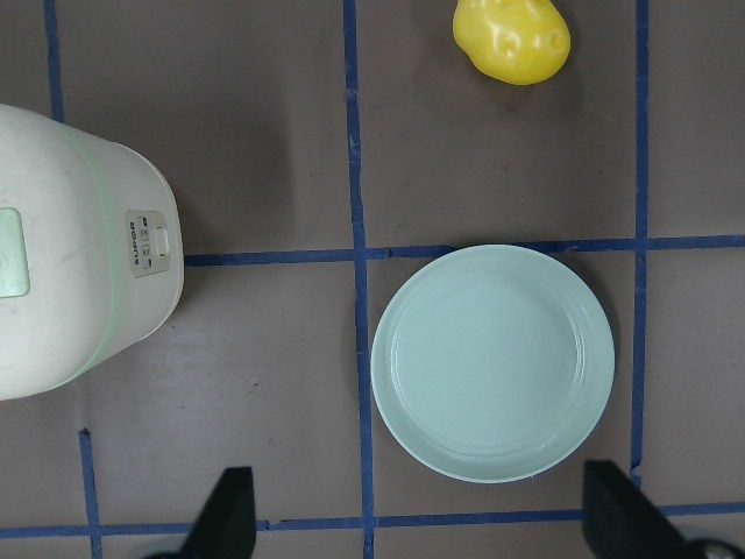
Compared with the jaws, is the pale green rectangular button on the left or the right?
Left.
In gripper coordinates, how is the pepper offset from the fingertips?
9.2 cm to the right, 21.2 cm up, 25.9 cm forward.
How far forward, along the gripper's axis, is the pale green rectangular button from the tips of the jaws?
12.2 cm.
